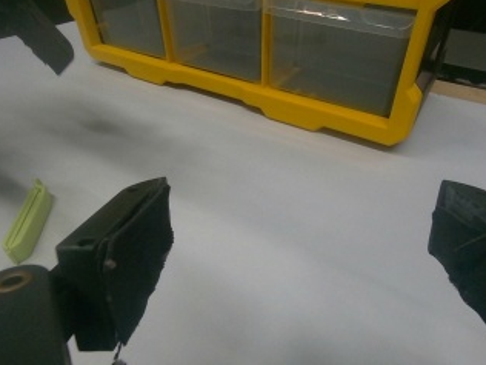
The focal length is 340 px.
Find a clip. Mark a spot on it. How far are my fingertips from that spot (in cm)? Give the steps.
Where the fingertips would meet: at (293, 199), depth ≈ 11.2 cm
Clip: at (29, 219), depth ≈ 20.1 cm
Ahead = object depth − fingertip depth = 20.1 − 11.2 = 8.9 cm
Right of the fingertips ≈ -15.2 cm
Down from the fingertips ≈ 1.8 cm
Total distance = √(ahead² + right² + down²) = √(8.9² + (-15.2)² + 1.8²) = 17.7 cm
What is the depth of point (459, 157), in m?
0.28
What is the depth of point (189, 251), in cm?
19.9
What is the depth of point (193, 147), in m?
0.28
